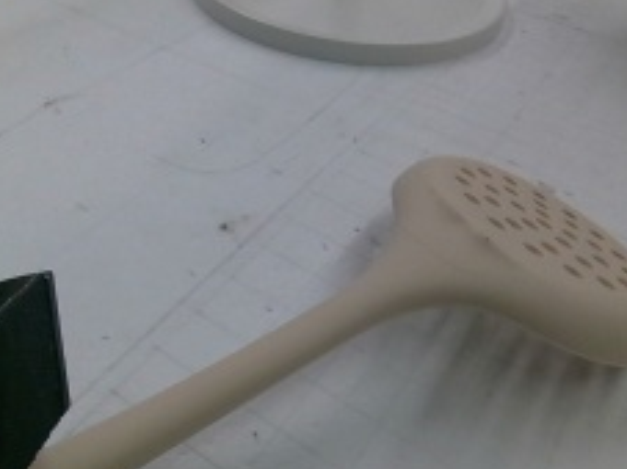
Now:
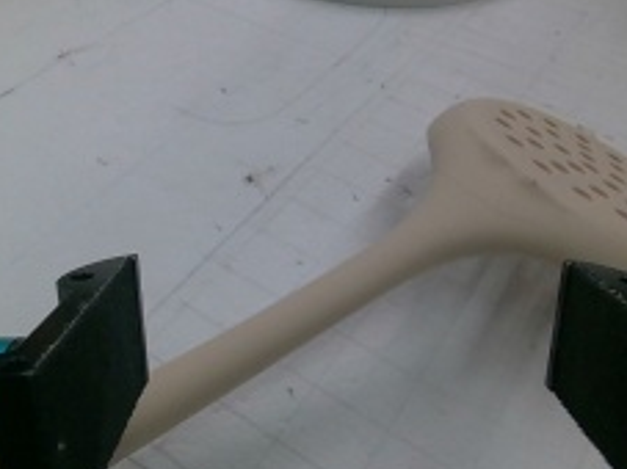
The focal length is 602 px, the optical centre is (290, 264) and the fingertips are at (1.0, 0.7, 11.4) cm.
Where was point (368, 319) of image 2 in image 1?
[333, 365]
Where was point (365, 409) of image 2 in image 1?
[327, 453]
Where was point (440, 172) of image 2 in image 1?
[400, 226]
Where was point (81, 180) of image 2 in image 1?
[61, 225]
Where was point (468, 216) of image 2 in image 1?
[425, 270]
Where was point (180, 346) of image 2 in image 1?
[150, 389]
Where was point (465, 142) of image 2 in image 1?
[424, 198]
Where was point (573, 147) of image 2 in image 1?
[529, 204]
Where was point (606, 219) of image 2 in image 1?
[554, 274]
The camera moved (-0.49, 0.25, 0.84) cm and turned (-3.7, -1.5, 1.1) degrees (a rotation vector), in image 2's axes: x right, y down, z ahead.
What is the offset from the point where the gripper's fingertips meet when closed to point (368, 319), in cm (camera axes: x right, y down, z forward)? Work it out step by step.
Match in image 1: (333, 365)
Lens distortion: small
Corrected for the turn = (333, 365) rotated by (3.7, 1.5, -1.1) degrees = (350, 325)
Disparity in x = 350 − 368 = -18 px
Pixels from centre = 350 − 290 = 60 px
Depth = (focal length × move right − pixels from centre × move ahead) / disparity = (602 × (-0.49) − 60 × 0.84) / (-18) = (-294.98 − 50.4) / (-18) = -345.38 / (-18) = 19.2 cm
Right of the camera = (x − centre x) × depth / focal length = (368 − 290) × 19.2 / 602 = 2.5 cm
Down from the camera = (y − centre y) × depth / focal length = (319 − 264) × 19.2 / 602 = 1.8 cm
From the fingertips = (right, down, depth) − fingertips = (2.5, 1.8, 19.2) − (1.0, 0.7, 11.4) = (1.5, 1.1, 7.8) cm
Is that point where the fingertips would close? no
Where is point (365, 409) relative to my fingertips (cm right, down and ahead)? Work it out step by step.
Match in image 1: (327, 453)
Lens distortion: small
Corrected for the turn = (327, 453) rotated by (3.7, 1.5, -1.1) degrees = (345, 411)
Disparity in x = 345 − 365 = -20 px
Pixels from centre = 345 − 290 = 55 px
Depth = (focal length × move right − pixels from centre × move ahead) / disparity = (602 × (-0.49) − 55 × 0.84) / (-20) = (-294.98 − 46.2) / (-20) = -341.18 / (-20) = 17.1 cm
Right of the camera = (x − centre x) × depth / focal length = (365 − 290) × 17.1 / 602 = 2.1 cm
Down from the camera = (y − centre y) × depth / focal length = (409 − 264) × 17.1 / 602 = 4.1 cm
From the fingertips = (right, down, depth) − fingertips = (2.1, 4.1, 17.1) − (1.0, 0.7, 11.4) = (1.1, 3.4, 5.7) cm
Is that point where the fingertips would close? no
